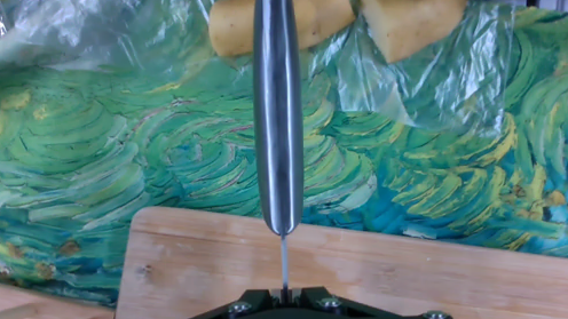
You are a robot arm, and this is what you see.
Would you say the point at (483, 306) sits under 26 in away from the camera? Yes
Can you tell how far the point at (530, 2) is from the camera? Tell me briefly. The z-distance from the camera to the point at (530, 2) is 15.2 in.
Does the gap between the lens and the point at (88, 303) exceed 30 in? No
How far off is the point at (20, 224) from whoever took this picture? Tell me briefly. The distance from the camera to the point at (20, 224) is 14.2 in.
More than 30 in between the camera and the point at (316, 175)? No
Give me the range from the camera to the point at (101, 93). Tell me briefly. The distance between the lens and the point at (101, 93) is 14.7 in.
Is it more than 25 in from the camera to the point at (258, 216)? No
